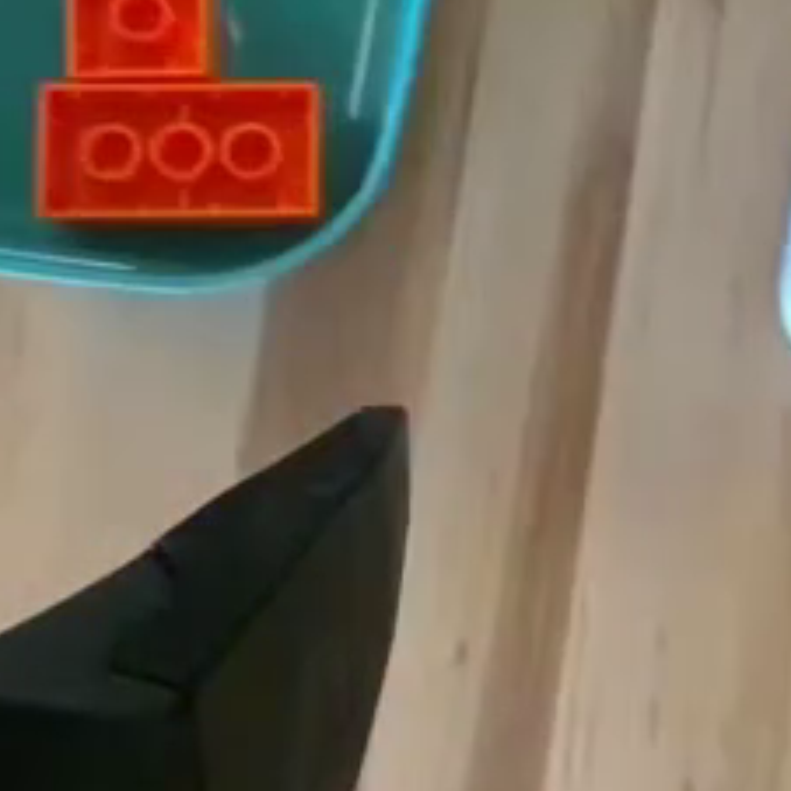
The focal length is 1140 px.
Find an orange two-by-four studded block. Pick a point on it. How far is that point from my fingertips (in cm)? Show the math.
Where the fingertips would meet: at (670, 467), depth ≈ 11.0 cm
Orange two-by-four studded block: at (162, 152), depth ≈ 25.8 cm
Forward = object depth − fingertip depth = 25.8 − 11.0 = 14.8 cm
Right of the fingertips ≈ -10.2 cm
Down from the fingertips ≈ -4.6 cm
Total distance = √(forward² + right² + down²) = √(14.8² + (-10.2)² + (-4.6)²) = 18.6 cm
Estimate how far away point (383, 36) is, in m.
0.290
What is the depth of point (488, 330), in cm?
28.7
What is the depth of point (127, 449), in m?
0.277
